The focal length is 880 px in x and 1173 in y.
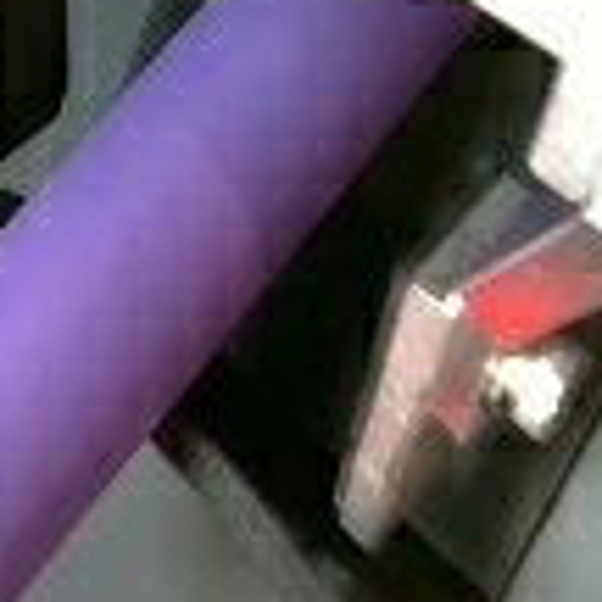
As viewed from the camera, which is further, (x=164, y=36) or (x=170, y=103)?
(x=164, y=36)

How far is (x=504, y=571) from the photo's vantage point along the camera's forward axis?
0.172m

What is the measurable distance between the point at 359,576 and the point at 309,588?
0.040ft

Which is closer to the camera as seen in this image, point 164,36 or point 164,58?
point 164,58

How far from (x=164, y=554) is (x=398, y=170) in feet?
0.280

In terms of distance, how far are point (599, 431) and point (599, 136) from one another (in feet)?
0.269

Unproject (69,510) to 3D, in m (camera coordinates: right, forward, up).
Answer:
(-0.032, 0.117, -0.022)

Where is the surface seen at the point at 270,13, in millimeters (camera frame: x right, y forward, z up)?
(-5, 139, 32)

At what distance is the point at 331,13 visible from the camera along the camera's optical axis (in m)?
0.141

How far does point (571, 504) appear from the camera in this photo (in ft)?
0.575

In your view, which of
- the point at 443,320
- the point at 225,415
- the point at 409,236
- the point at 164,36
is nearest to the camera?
the point at 443,320

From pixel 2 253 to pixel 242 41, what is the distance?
4.4cm

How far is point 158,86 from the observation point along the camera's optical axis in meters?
0.134

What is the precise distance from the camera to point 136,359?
0.121 metres

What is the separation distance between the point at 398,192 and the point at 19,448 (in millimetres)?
99

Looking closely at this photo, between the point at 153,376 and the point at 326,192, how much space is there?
0.038m

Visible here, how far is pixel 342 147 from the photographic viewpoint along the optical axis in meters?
0.143

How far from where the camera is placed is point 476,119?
18.2cm

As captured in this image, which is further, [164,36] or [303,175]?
[164,36]

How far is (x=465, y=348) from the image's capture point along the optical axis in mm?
118

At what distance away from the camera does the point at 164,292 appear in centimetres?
12.3

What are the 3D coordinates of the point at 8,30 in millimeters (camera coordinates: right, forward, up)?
(-54, 161, 38)

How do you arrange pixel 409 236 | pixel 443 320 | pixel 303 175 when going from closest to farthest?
pixel 443 320 → pixel 303 175 → pixel 409 236
